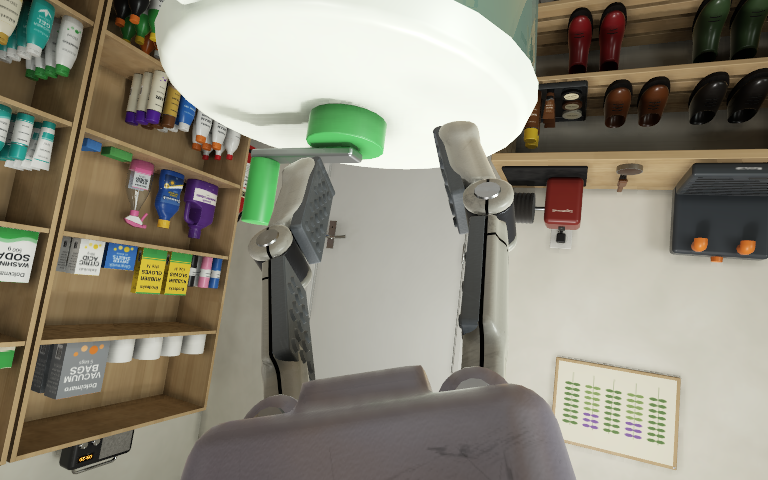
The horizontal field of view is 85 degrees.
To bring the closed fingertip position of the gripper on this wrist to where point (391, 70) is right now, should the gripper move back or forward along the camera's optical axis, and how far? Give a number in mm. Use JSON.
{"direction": "forward", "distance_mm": 115}

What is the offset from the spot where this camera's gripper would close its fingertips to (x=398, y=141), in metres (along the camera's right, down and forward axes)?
(0.013, -0.068, 0.231)

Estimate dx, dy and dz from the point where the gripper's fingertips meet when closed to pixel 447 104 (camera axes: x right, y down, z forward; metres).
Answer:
(0.043, -0.073, 0.149)

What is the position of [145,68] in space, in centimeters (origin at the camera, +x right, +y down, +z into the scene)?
(-100.1, -72.0, 177.0)

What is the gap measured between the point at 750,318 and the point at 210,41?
1923 mm

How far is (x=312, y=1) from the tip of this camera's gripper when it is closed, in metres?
0.122

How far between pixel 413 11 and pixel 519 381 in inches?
71.24

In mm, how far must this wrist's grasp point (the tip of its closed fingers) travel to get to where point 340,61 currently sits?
143

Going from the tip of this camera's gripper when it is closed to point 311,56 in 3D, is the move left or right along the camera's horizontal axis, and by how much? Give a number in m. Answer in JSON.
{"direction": "left", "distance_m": 0.040}

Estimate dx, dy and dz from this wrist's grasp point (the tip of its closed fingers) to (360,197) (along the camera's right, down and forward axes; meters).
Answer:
(-0.123, -0.207, 2.087)

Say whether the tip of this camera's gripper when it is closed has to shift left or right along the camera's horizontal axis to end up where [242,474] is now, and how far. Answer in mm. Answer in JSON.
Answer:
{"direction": "left", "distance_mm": 18}

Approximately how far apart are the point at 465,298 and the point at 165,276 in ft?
6.643

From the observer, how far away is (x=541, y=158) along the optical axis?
150.3 centimetres

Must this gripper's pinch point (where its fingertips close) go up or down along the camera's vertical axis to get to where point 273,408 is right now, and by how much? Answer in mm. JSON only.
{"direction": "down", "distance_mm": 44}

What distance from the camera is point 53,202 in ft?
4.667

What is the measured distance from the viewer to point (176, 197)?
6.471ft

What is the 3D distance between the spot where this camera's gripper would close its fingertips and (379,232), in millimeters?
2012

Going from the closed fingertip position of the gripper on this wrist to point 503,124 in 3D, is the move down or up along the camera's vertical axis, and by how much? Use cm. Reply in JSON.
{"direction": "up", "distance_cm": 6.6}

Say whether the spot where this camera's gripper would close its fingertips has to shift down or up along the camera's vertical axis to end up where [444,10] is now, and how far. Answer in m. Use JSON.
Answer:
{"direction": "up", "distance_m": 0.096}

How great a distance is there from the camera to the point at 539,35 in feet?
5.838
